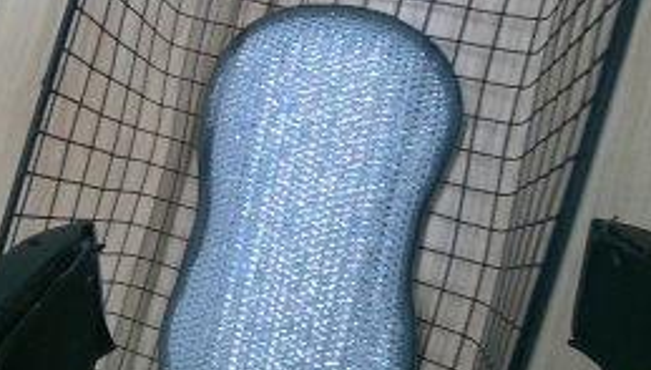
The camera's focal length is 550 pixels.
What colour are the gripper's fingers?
Black
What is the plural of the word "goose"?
The plural of "goose" is "geese".
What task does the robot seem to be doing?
It seems to be picking an item out of a container or placing it there.
Guess how far the silvery grey sponge located at (312, 242) is from the lens. Answer in mm.
roughly 193 mm
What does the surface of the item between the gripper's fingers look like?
It has a shiny, woven mesh texture that glints in the light.
what is distance of point (473, 220) to the camera
Answer in mm.
roughly 205 mm
